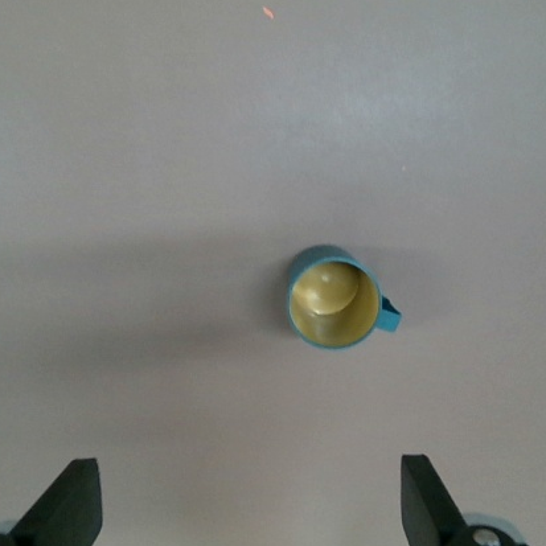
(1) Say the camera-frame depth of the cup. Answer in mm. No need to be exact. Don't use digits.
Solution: five hundred thirty millimetres
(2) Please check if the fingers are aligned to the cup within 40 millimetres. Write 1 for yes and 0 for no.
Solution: 0
